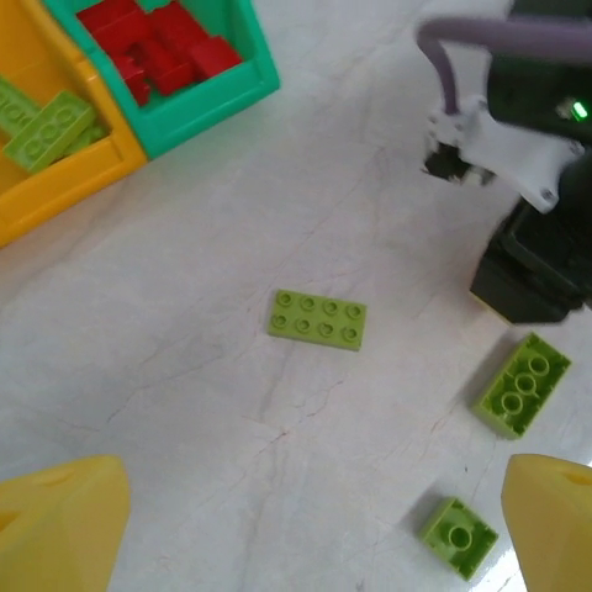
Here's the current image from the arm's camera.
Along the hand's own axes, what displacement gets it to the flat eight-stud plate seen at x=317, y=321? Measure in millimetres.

Right 4 mm, then down 87 mm, then forward 222 mm.

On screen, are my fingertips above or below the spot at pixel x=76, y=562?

Above.

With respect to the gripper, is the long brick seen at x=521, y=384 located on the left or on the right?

Right.

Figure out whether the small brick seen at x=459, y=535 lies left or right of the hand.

Right.

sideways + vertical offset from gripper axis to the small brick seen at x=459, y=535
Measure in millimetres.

Right 84 mm, then down 171 mm.

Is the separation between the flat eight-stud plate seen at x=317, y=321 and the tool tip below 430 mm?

Yes.

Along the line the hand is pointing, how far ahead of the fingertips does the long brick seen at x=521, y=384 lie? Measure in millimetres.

188 mm.

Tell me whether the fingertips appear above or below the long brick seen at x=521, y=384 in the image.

Below.

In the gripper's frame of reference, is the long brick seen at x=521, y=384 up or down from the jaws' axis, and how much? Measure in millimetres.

Down 115 mm.

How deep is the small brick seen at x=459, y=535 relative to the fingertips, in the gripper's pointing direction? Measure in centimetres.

11.9 cm.

